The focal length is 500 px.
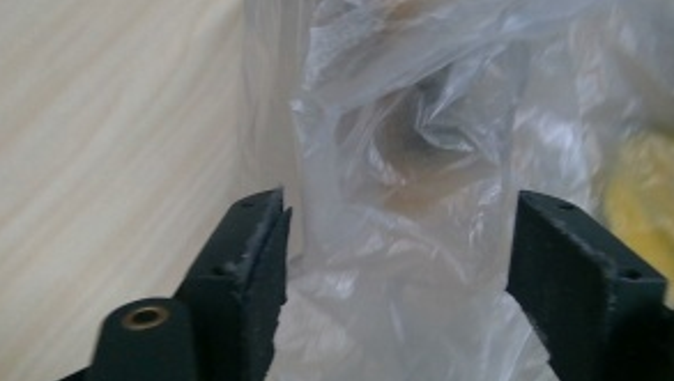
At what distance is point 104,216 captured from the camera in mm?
226

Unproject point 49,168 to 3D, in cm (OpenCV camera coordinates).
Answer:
(-13.5, -1.0, 24.0)

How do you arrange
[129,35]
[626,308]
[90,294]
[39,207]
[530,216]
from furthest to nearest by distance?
1. [129,35]
2. [39,207]
3. [90,294]
4. [530,216]
5. [626,308]

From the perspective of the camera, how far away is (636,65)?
8.31 inches

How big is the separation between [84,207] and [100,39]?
106 millimetres

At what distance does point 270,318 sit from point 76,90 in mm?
228

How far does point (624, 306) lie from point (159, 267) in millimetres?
186

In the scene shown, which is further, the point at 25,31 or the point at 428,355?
the point at 25,31

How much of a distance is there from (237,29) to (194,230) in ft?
0.403

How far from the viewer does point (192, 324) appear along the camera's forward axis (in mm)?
67

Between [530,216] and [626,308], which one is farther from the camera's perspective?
[530,216]

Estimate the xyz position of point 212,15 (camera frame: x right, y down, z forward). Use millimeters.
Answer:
(-70, -100, 287)

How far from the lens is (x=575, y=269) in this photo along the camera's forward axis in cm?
7.7

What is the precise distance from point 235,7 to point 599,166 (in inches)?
8.27

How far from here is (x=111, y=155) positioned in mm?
242

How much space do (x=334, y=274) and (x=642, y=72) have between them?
158 millimetres

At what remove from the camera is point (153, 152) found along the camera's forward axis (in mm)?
242

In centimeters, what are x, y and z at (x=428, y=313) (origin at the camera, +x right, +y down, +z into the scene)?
(3.6, 4.8, 19.3)

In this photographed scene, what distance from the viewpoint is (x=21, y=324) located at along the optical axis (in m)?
0.204

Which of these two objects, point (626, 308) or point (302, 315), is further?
point (302, 315)

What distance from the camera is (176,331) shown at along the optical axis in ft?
0.211

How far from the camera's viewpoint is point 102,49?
277mm

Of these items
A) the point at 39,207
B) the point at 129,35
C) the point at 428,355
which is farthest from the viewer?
the point at 129,35
